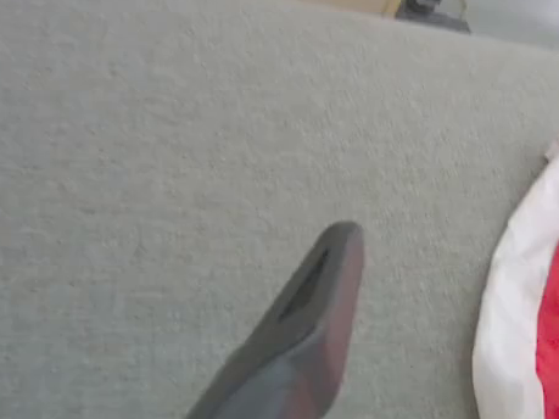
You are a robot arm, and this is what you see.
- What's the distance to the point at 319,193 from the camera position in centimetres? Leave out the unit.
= 25.3
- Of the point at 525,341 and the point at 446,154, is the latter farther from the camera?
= Yep.
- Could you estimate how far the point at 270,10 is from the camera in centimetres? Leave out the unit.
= 33.7
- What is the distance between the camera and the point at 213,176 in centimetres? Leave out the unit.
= 24.7
